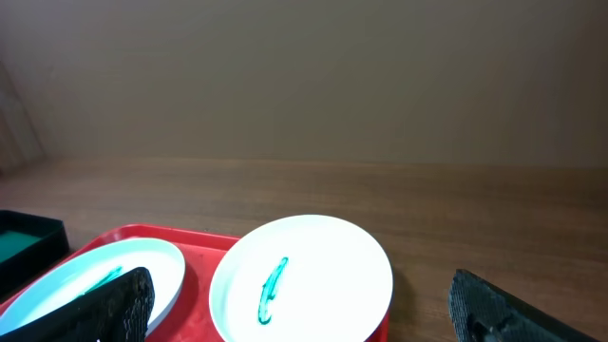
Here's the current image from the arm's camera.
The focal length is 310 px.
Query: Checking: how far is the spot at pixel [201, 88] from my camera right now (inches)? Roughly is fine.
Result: 26 inches
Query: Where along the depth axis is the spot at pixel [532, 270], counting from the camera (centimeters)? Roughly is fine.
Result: 33 centimeters
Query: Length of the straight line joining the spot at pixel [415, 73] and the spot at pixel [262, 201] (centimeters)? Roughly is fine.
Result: 34 centimeters
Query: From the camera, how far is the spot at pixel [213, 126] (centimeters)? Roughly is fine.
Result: 70 centimeters
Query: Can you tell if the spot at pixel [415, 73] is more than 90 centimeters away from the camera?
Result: no
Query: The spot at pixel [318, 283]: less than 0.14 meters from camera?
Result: no
